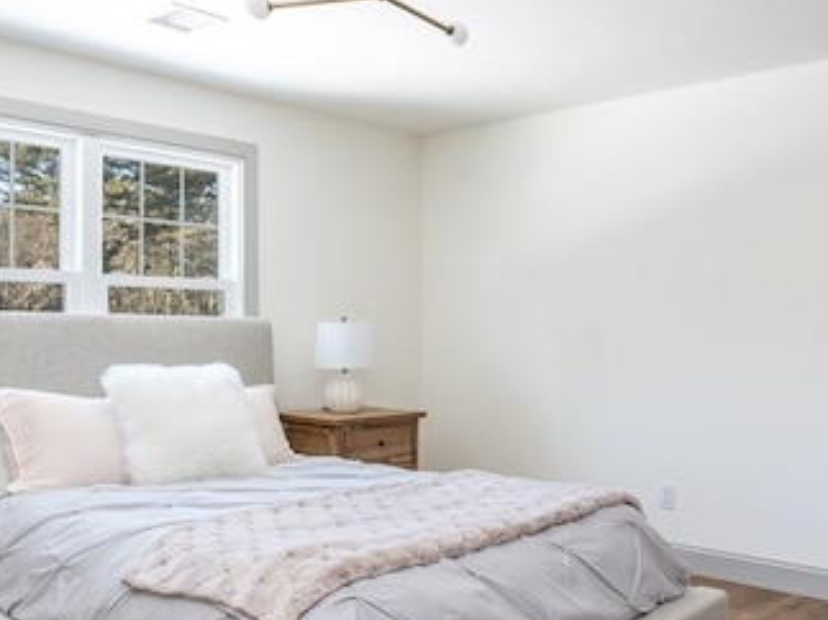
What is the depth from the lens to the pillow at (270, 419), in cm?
391.6
